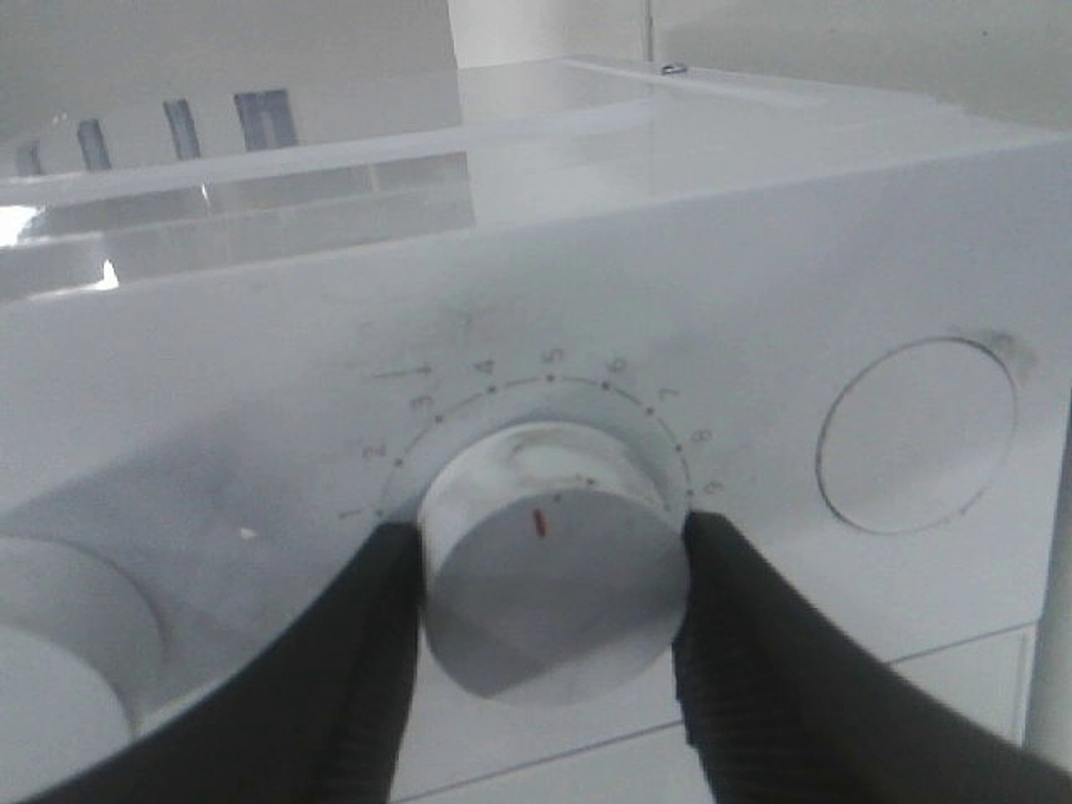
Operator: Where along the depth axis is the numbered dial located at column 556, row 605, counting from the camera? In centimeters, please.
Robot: 10.7 centimeters
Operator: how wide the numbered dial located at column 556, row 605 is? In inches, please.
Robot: 1.3 inches
